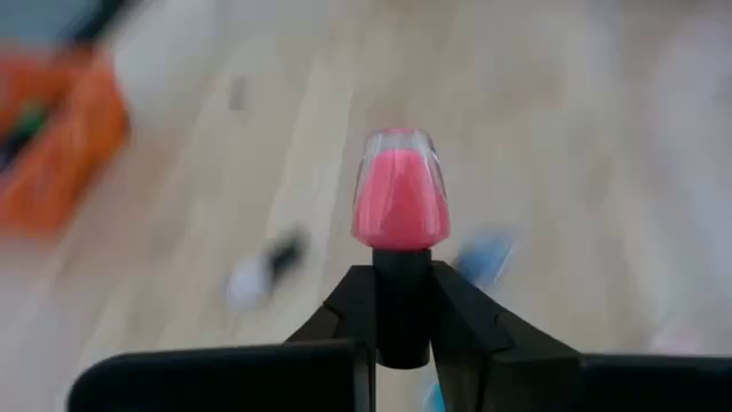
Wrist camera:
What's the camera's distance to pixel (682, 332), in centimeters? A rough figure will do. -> 22
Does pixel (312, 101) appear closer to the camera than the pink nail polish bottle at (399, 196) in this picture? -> No.
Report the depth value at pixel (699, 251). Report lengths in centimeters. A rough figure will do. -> 24
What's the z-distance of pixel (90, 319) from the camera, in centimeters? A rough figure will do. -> 24
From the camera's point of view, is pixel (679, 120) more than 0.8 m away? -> No.
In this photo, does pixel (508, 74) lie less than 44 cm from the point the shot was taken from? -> Yes.
